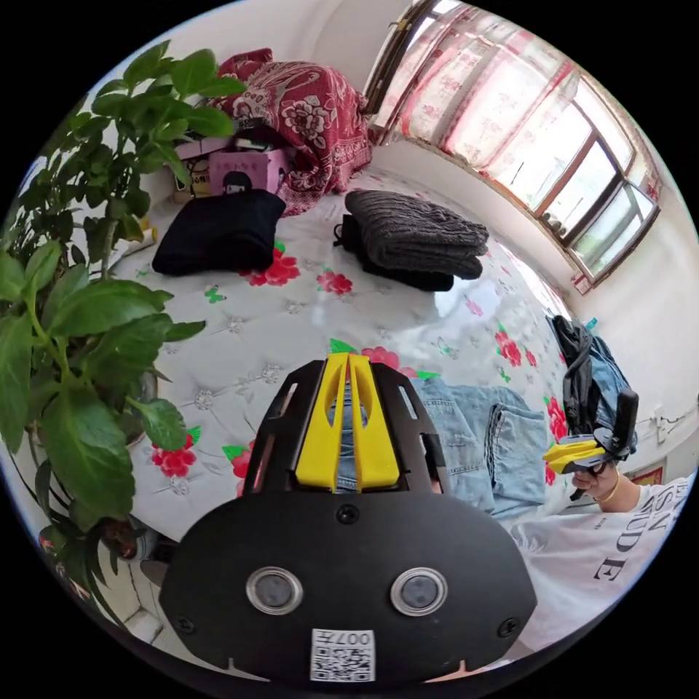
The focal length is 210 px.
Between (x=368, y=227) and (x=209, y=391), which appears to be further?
(x=368, y=227)

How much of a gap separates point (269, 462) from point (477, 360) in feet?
1.88

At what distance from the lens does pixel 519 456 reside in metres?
0.36

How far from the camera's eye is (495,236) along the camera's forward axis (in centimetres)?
133.1

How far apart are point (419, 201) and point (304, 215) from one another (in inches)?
14.45

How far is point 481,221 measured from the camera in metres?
1.30

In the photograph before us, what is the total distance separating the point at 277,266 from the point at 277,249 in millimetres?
73

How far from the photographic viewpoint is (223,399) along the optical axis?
0.28 m

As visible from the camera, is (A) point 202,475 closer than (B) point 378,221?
Yes

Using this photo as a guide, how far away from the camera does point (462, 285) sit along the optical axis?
0.67 metres

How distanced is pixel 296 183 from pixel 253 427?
2.433ft

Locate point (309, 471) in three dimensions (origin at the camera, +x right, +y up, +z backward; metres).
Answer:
(-0.014, -0.039, -0.062)

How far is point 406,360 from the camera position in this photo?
417 mm

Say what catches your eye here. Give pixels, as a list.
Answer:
- jeans [480,444]

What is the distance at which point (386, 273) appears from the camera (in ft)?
1.70

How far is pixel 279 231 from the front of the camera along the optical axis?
50.2 cm

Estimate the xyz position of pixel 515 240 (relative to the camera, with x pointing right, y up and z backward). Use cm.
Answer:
(152.1, 106.1, -134.3)

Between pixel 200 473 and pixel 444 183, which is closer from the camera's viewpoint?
pixel 200 473
